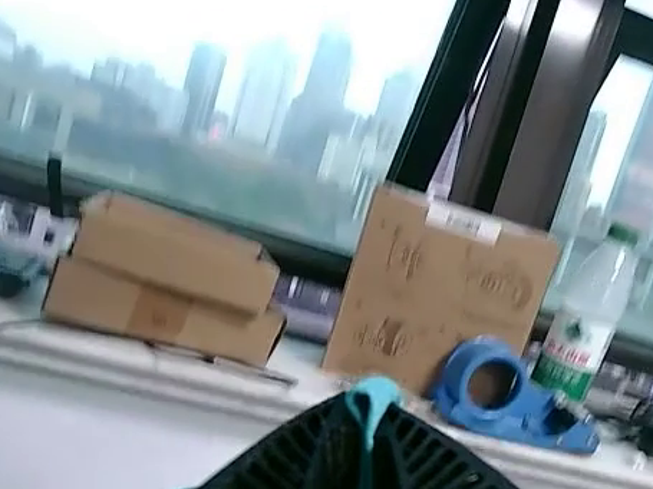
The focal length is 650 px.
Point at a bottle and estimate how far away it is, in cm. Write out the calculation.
Position in the image: (580, 344)
Edges: (565, 301), (618, 323)
Size in the image = √((618 - 565)² + (323 - 301)²) = 57 px
Actual size ≈ 5.8 cm
Distance from the camera = focal length · actual size / size in the image = 650 · 5.8 / 57 = 66.1 cm
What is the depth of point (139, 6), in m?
0.74
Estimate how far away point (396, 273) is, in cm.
61.0
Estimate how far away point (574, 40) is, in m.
0.71
